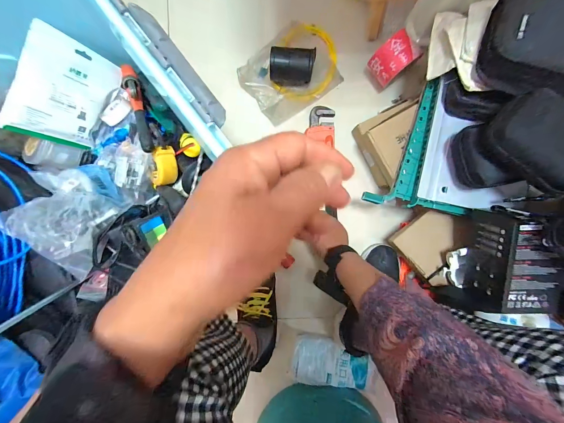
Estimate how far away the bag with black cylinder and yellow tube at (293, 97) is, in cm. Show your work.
Edges: (256, 101), (332, 39)
Physical size: about 21.5 cm
Size in pixels = sqrt((332 - 256)^2 + (101 - 39)^2) = 98 px
Focal length: about 260 px
Distance from the camera = focal length * physical size / size in pixels = 260 * 21.5 / 98 = 57.0 cm
